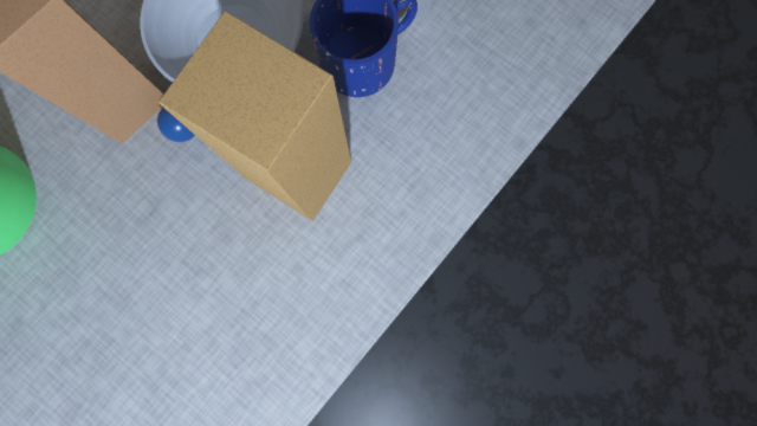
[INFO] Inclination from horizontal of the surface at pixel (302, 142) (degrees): 90
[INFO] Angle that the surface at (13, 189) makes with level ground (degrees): 88
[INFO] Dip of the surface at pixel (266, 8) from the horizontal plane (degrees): 39
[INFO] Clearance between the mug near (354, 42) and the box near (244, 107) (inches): 2
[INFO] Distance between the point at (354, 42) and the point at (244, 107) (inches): 11
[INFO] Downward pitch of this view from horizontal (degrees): 81
